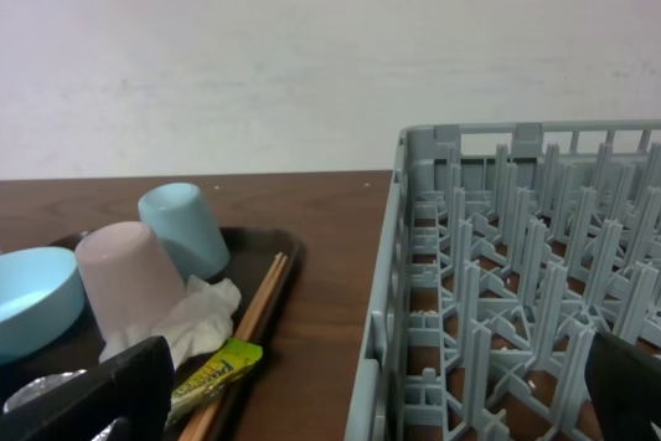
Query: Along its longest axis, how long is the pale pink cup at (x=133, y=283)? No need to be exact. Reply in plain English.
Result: close to 9 centimetres
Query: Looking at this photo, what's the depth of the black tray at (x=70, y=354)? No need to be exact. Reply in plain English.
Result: About 33 centimetres from the camera.
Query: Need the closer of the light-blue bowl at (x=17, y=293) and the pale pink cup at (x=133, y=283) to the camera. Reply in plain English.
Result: The pale pink cup is closer to the camera.
